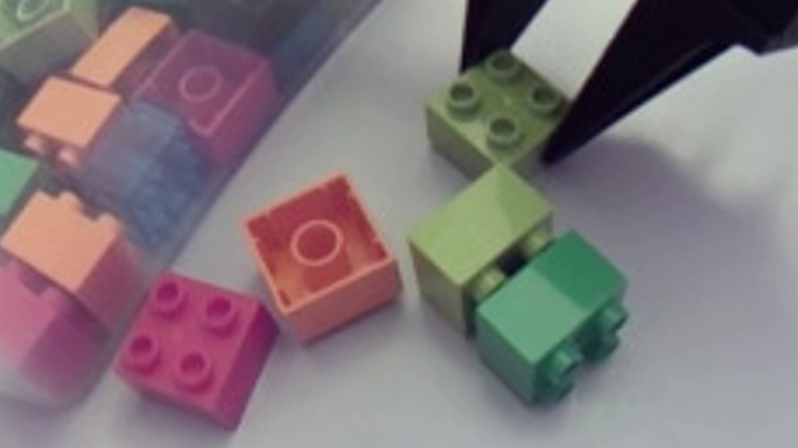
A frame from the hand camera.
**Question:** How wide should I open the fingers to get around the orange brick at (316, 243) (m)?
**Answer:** Approximately 0.031 metres.

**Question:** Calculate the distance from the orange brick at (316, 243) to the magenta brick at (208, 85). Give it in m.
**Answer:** ~0.052 metres

